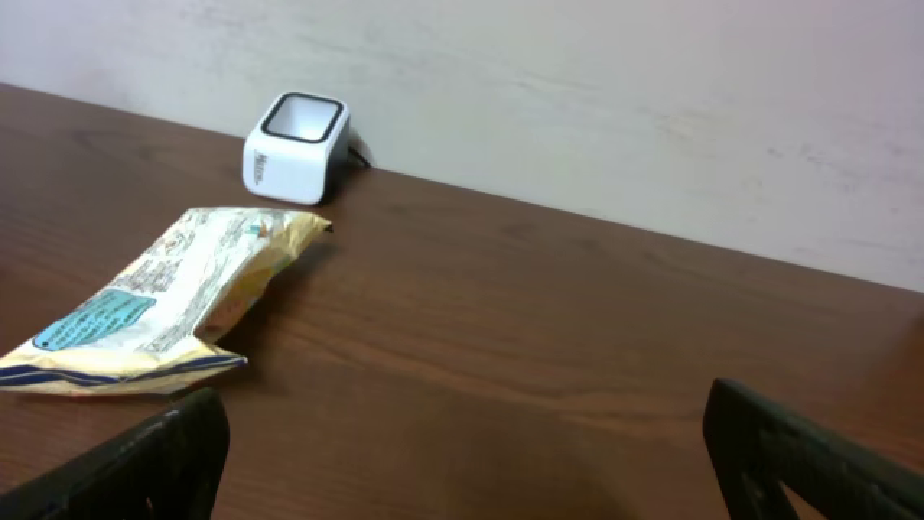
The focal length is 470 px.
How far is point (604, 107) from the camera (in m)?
0.551
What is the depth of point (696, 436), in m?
0.325
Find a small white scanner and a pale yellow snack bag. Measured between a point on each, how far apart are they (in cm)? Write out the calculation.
Small white scanner: pixel (296, 145), depth ≈ 48.1 cm
Pale yellow snack bag: pixel (130, 345), depth ≈ 24.8 cm
Gap across the image ≈ 16.3 cm
Depth gap = 48.1 − 24.8 = 23.3 cm
Total distance = √(gap across the image² + depth gap²) = √(16.3² + 23.3²) = 28.4 cm
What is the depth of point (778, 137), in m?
0.539
